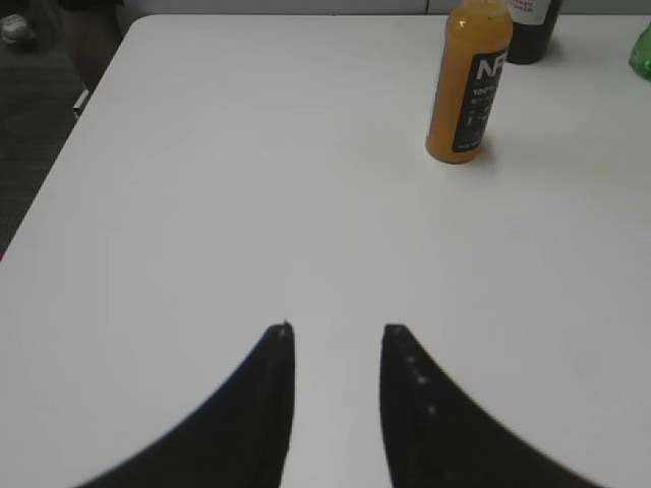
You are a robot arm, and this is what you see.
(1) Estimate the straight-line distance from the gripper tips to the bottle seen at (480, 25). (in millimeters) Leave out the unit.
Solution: 289
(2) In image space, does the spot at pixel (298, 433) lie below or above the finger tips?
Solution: below
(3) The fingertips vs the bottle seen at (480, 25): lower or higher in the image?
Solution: lower
